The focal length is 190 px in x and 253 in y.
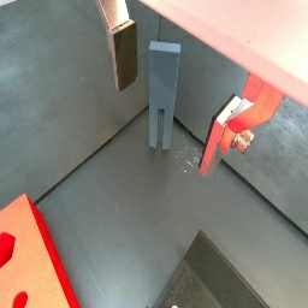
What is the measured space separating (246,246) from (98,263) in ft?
0.709

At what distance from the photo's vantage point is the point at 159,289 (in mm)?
250

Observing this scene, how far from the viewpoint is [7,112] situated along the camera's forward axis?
0.276m

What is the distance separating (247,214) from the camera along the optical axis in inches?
11.75

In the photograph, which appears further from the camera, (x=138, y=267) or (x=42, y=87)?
(x=42, y=87)

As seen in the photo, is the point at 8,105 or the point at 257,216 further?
the point at 257,216

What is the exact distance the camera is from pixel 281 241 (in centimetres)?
28.0

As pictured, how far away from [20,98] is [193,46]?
0.308 meters

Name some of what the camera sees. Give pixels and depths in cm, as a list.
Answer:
- board (30,259): 21.9 cm

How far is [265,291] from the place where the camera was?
0.249m

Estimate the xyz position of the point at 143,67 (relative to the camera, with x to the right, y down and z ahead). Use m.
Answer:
(-0.014, -0.137, 0.392)

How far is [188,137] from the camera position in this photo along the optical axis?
37.2cm

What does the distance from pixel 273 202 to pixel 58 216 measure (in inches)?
13.41

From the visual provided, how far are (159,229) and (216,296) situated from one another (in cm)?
10.0

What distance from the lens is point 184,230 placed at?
0.287m

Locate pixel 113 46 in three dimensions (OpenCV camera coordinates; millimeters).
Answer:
(-25, -55, 126)

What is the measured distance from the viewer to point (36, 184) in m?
0.298

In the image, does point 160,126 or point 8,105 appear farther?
point 160,126
